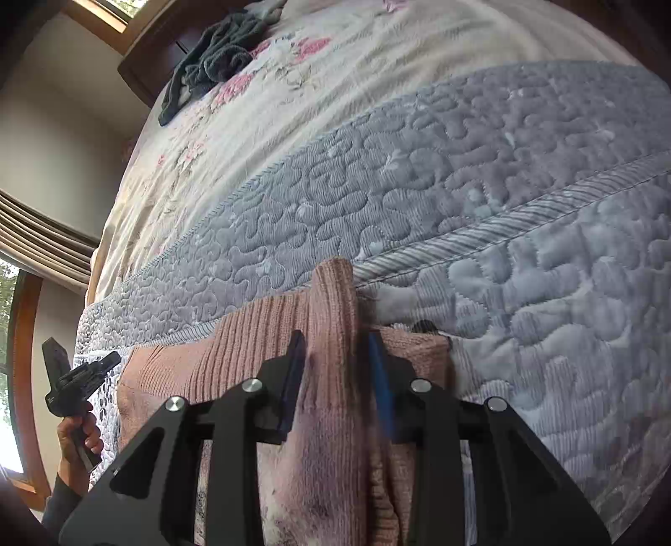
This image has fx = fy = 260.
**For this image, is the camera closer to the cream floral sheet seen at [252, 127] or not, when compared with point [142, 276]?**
yes

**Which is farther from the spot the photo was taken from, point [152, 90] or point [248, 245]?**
point [152, 90]

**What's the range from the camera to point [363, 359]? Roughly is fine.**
106 millimeters

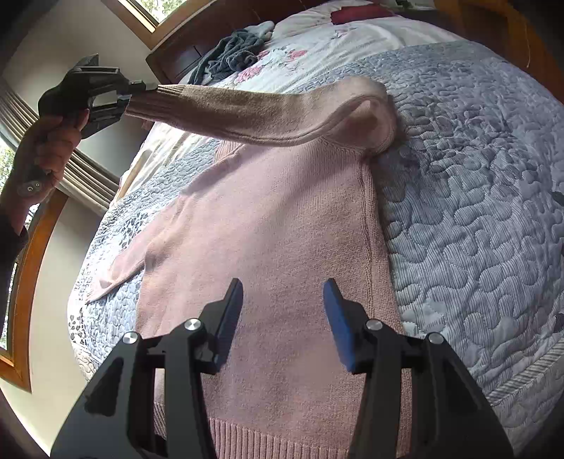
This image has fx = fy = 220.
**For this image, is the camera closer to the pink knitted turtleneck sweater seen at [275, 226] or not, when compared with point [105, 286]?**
yes

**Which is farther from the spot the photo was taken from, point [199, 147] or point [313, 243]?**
point [199, 147]

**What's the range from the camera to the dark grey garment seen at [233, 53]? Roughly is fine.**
863 millimeters

